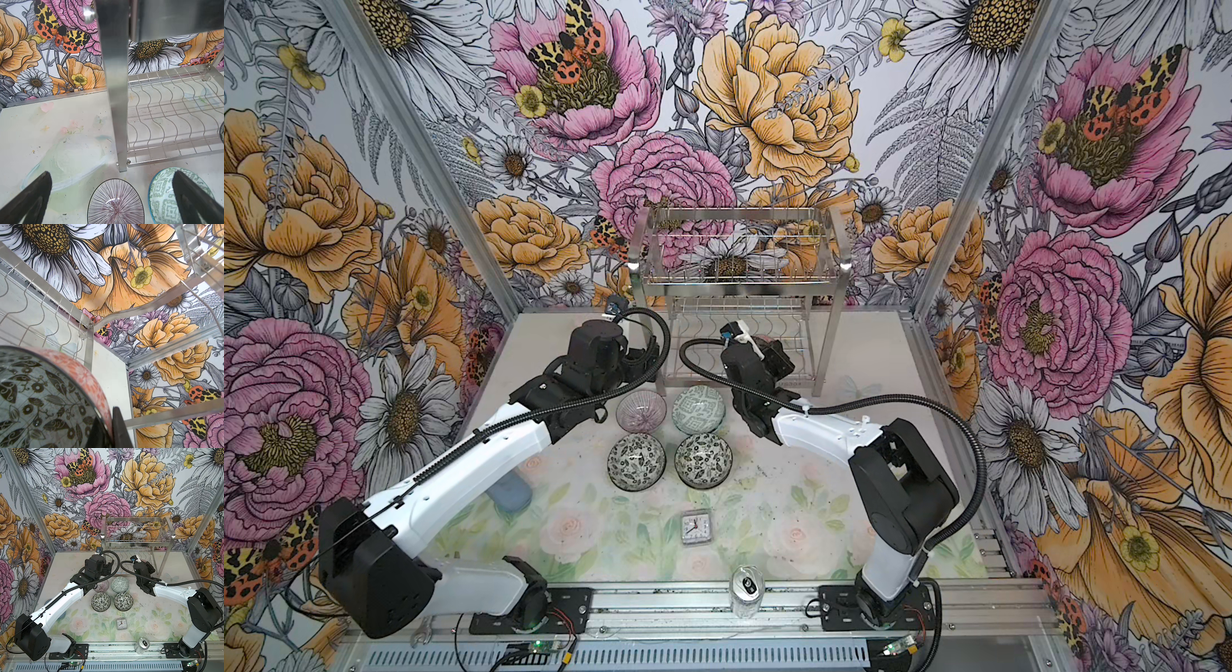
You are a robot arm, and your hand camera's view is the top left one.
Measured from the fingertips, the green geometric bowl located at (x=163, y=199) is 266 mm away.
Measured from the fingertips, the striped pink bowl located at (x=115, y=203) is 256 mm away.
